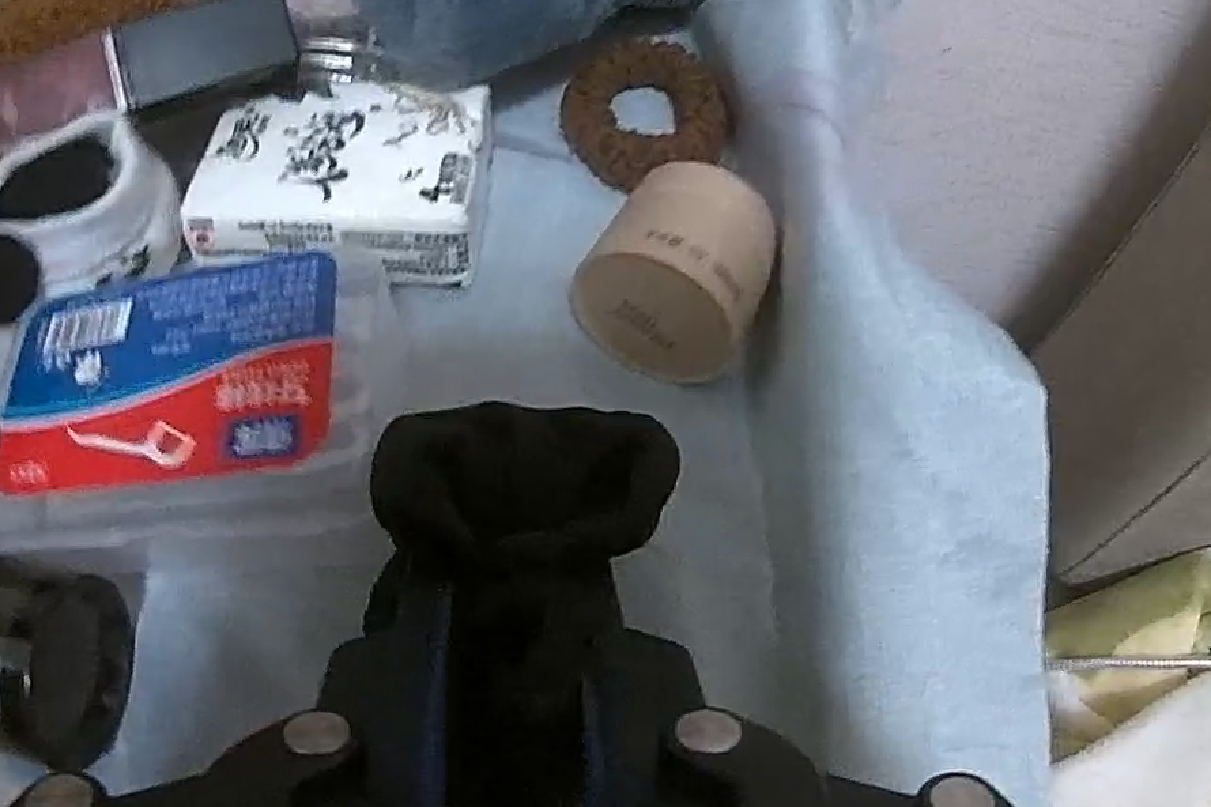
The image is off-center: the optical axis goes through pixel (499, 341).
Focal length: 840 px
quick one: x, y, z of the black sock from the camera in centimeters? axes x right, y forward, z up.
(0.2, 11.2, -2.3)
Along the camera axes (x right, y forward, z up), how far is the cylinder from the camera in each direction? Give signed values in centimeters.
(3.0, 14.3, 1.0)
